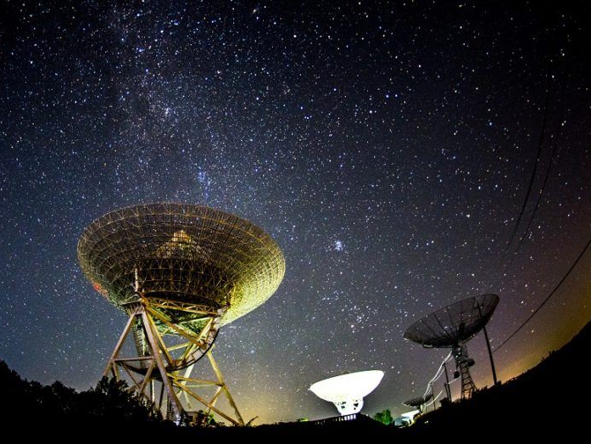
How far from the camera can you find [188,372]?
23182mm

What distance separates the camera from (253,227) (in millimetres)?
22612

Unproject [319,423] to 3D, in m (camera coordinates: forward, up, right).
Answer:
(15.30, -7.85, 0.93)

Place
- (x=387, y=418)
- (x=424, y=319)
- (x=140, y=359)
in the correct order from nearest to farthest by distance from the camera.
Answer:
(x=140, y=359) → (x=424, y=319) → (x=387, y=418)

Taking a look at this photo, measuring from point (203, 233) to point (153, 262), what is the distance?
313cm

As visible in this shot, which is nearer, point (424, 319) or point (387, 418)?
point (424, 319)

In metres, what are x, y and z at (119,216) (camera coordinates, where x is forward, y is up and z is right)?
(20.09, 0.26, -9.03)

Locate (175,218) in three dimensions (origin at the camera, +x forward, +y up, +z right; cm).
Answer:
(2056, 17, -633)

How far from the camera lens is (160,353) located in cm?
2057

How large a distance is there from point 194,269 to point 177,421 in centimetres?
761

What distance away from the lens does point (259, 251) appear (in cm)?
2311

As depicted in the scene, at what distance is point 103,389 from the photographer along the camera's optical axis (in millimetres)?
13587

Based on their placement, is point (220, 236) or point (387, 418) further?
point (387, 418)

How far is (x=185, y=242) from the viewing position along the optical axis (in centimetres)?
2109

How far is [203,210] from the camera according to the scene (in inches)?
824

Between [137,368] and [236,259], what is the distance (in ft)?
25.6

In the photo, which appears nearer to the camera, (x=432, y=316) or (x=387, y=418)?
(x=432, y=316)

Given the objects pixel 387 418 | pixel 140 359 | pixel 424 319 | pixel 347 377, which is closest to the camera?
pixel 140 359

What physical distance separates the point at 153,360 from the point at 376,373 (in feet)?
62.5

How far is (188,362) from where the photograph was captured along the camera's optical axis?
73.0 feet

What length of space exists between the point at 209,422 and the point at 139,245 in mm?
9394

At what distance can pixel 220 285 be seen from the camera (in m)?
23.3

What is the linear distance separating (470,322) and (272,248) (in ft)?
39.8
